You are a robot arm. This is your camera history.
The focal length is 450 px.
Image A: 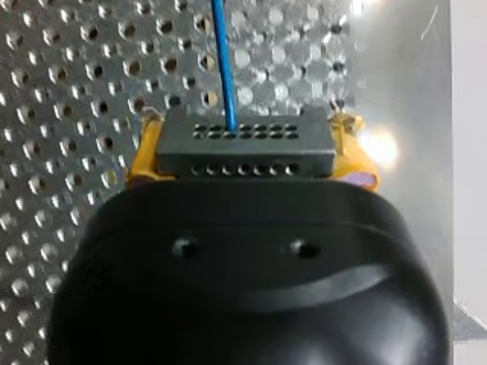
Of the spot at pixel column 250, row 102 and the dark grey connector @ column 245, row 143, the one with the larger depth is the spot at pixel column 250, row 102.
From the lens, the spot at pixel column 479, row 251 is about 283 mm away.
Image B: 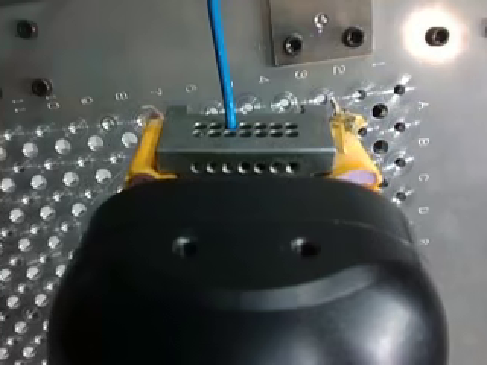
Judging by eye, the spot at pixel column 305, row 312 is 69 mm from the camera.
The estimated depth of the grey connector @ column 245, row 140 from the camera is 121 mm.
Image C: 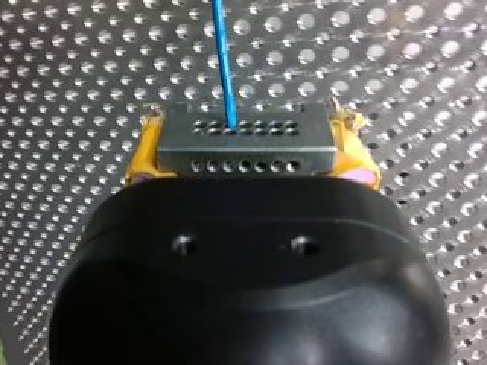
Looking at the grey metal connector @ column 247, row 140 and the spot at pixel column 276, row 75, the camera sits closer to the grey metal connector @ column 247, row 140.
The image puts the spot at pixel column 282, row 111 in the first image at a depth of 253 mm.
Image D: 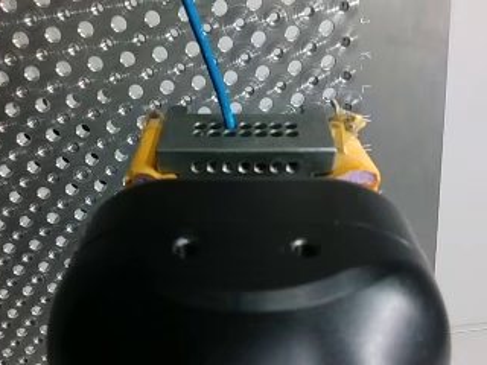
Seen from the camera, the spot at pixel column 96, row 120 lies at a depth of 294 mm.
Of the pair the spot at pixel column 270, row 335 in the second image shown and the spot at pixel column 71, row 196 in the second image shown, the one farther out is the spot at pixel column 71, row 196 in the second image shown.
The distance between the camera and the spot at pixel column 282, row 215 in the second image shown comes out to 85 mm.
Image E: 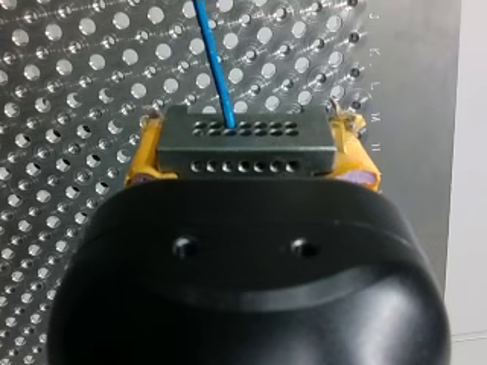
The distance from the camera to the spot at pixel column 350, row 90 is 285 mm.
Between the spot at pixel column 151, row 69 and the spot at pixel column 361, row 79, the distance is 128 mm.
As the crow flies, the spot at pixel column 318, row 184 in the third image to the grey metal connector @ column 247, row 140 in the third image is 32 mm.
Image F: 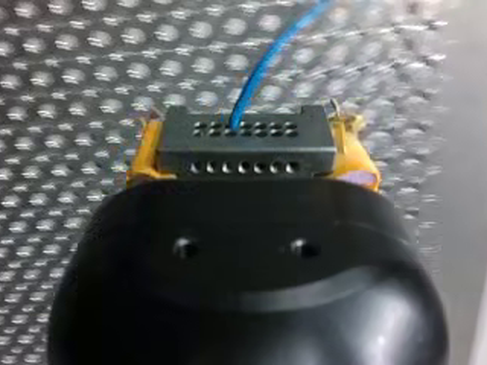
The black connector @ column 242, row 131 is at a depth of 124 mm.
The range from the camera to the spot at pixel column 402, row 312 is 76 mm.
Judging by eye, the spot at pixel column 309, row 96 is 284 mm from the camera.
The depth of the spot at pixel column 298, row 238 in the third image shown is 80 mm.
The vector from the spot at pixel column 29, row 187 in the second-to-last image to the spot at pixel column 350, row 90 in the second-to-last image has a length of 219 mm.
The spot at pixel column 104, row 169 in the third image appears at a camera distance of 370 mm.
